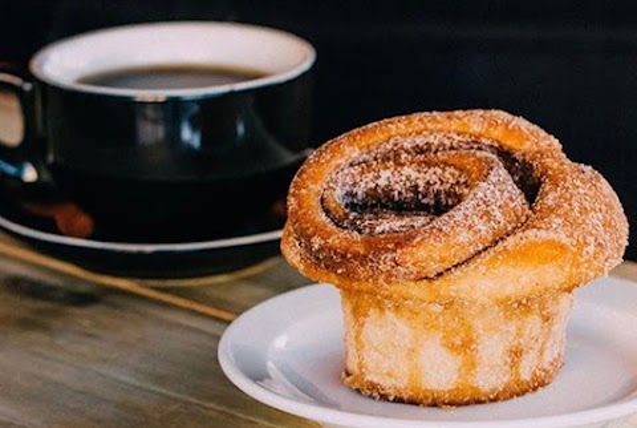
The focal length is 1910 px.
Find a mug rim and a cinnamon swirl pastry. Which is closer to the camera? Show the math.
Mug rim: pixel (178, 93), depth ~ 60.9 cm
Cinnamon swirl pastry: pixel (451, 251), depth ~ 48.8 cm
Compare the depths: 48.8 < 60.9
Answer: cinnamon swirl pastry
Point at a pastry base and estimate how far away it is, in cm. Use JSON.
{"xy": [453, 348], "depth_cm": 51.4}
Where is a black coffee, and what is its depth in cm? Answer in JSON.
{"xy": [170, 76], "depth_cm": 68.3}
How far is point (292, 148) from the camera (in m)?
0.645
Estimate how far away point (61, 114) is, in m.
0.629
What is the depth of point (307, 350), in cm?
54.8
